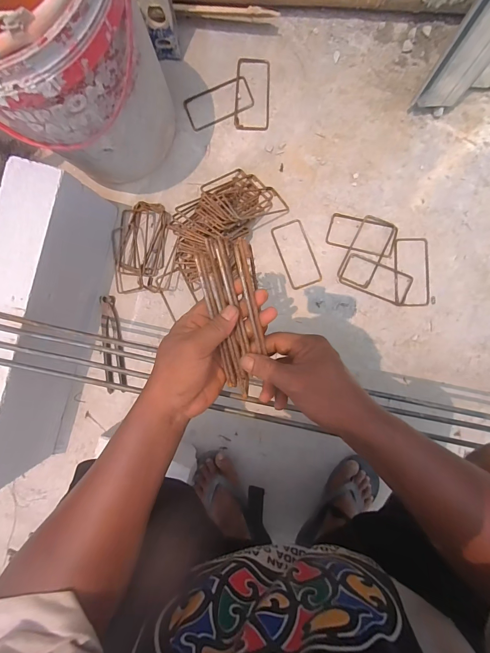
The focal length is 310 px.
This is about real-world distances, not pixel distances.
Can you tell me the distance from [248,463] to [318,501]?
18.7 centimetres

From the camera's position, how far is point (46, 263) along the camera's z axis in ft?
1.864

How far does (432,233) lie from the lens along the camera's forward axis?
719 millimetres

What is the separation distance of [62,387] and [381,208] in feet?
2.817

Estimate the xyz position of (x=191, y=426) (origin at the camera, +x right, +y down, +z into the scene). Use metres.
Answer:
(-0.134, 0.253, 0.789)

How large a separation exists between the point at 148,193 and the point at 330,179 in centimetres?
43.4

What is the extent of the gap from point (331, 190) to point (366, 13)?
0.406 meters

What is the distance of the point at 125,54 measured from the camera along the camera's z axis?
0.459 m

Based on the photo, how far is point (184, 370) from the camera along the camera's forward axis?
28.0 cm

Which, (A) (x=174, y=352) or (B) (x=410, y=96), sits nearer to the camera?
(A) (x=174, y=352)

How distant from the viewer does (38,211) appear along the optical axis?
21.28 inches

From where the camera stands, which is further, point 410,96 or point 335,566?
point 410,96

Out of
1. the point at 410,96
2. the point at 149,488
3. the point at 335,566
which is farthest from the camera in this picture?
the point at 410,96

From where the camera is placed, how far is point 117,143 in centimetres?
58.7

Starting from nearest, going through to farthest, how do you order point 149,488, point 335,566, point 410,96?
point 149,488, point 335,566, point 410,96

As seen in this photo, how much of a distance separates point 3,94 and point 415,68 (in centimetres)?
81.8

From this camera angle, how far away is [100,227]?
69.7cm

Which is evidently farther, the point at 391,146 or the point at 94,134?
the point at 391,146

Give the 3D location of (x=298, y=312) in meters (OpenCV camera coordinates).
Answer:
(0.124, -0.032, 0.731)

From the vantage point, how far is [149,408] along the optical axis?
0.286m

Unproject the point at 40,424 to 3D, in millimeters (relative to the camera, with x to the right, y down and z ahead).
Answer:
(-462, 221, 704)

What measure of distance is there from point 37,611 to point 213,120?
86.8cm

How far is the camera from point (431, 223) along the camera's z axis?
71.9 centimetres
